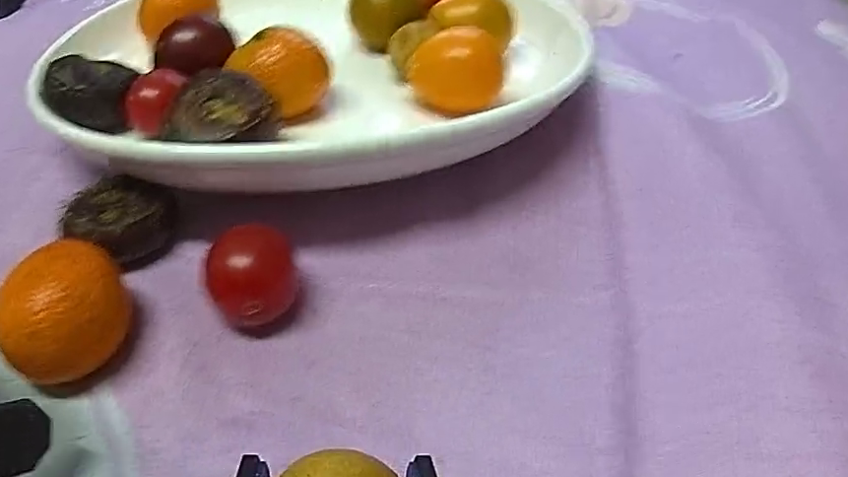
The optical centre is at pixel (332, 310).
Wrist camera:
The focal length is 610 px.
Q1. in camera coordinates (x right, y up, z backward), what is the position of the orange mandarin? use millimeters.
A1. -76, 2, -154

